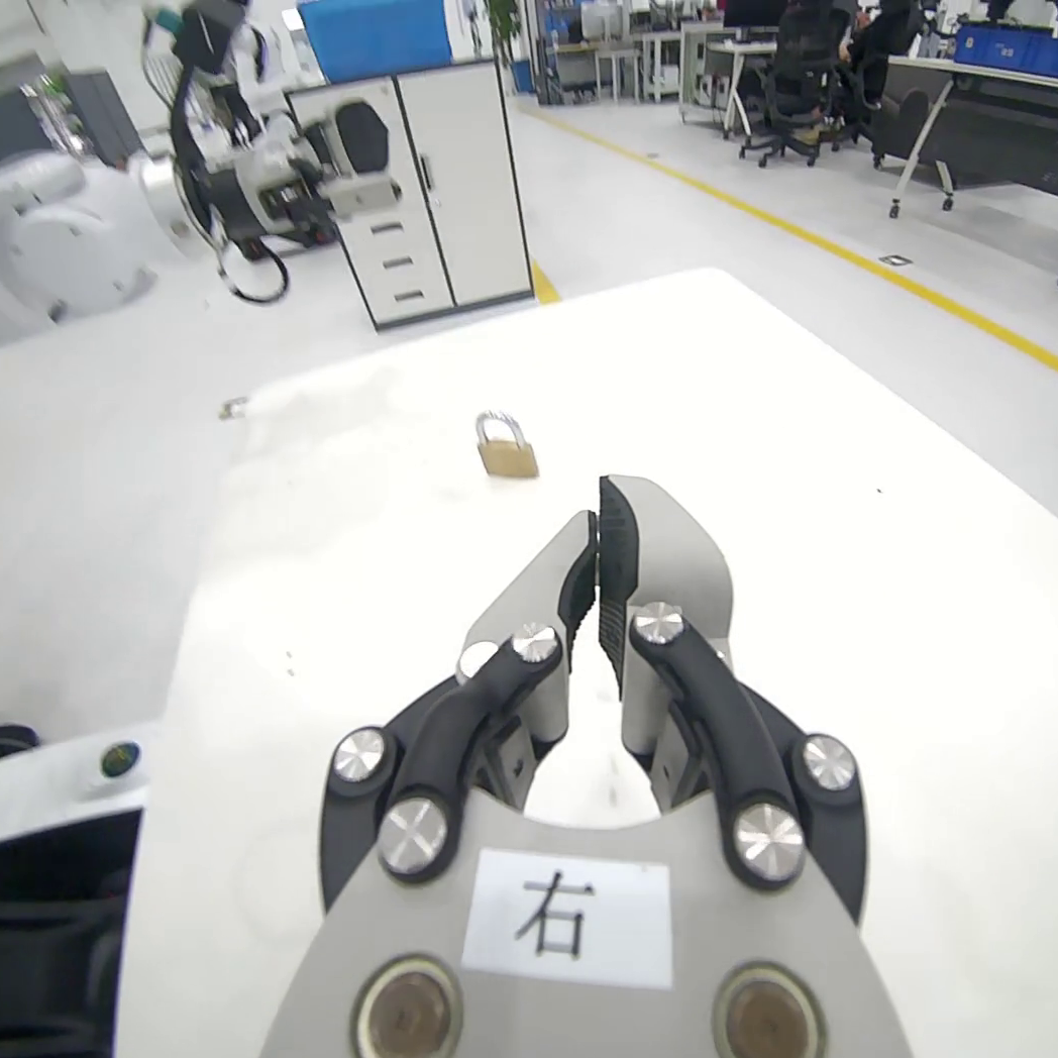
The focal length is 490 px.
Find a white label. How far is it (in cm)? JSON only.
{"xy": [579, 920], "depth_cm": 5.0}
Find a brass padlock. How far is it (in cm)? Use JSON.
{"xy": [503, 456], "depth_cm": 38.3}
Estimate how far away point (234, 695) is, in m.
0.30
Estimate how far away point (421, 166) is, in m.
1.79
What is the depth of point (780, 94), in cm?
306.9
